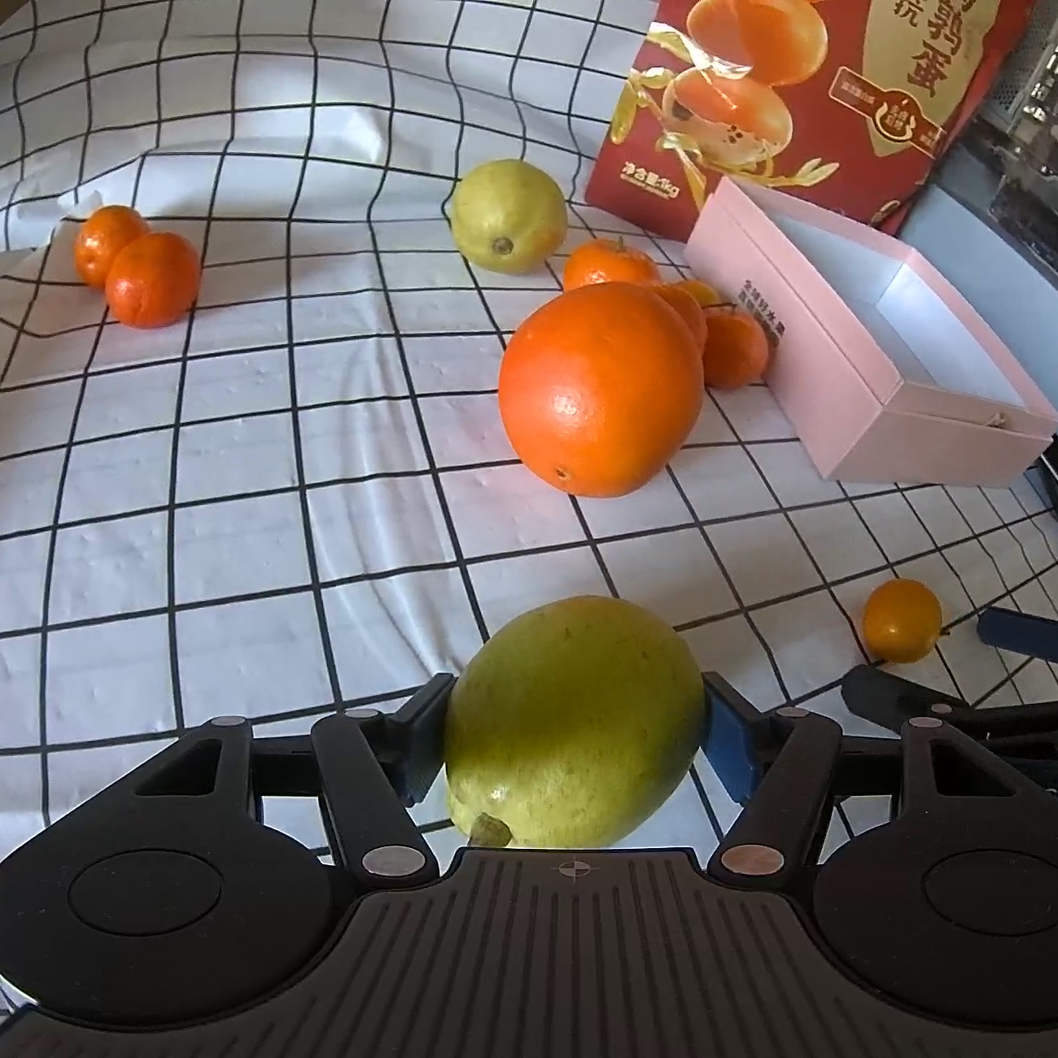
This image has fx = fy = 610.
Splitting the image down the middle and listing items per half, on which half's list, right or left, does the open pink box @ (880, 351) not appear?
Left
In a depth image where larger numbers mean farther from the camera, which would have the larger value, the yellow-green pear @ (510, 216) or the green pear @ (571, 725)?
The yellow-green pear
